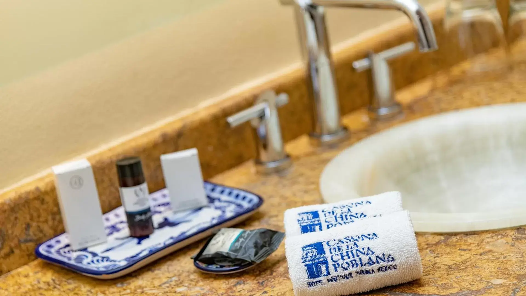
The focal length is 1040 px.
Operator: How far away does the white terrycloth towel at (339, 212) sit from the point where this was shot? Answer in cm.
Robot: Depth: 92 centimeters.
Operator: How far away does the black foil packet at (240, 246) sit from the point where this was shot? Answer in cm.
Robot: Depth: 96 centimeters.
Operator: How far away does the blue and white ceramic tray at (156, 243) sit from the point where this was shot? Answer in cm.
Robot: Depth: 102 centimeters.
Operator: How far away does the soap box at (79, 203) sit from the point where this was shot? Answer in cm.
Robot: Depth: 102 centimeters.
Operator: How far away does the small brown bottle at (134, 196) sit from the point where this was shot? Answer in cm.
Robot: Depth: 102 centimeters.
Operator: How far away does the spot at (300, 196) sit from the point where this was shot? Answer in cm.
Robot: Depth: 110 centimeters.
